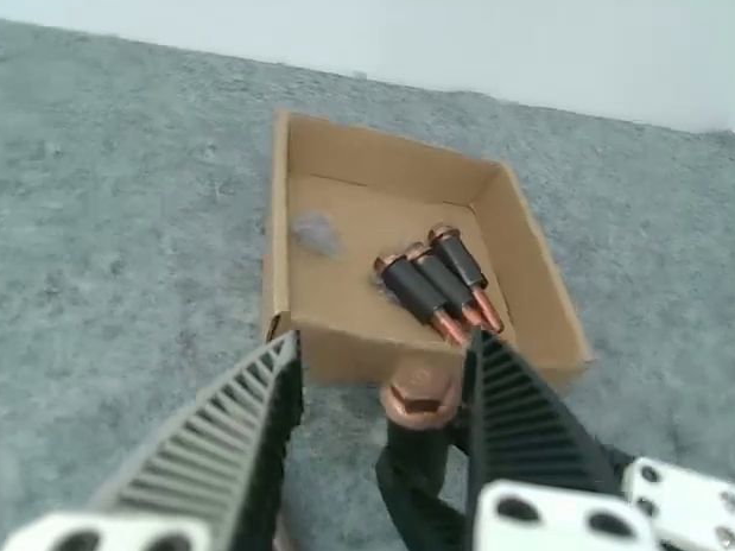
From the lens, pixel (x=549, y=443) is about 8.9 cm away.
Measured from the camera, pixel (x=49, y=88) sits behind pixel (x=187, y=381) by 11.8 cm.
The distance from the camera to pixel (x=451, y=289) comes out to 30.1 cm.
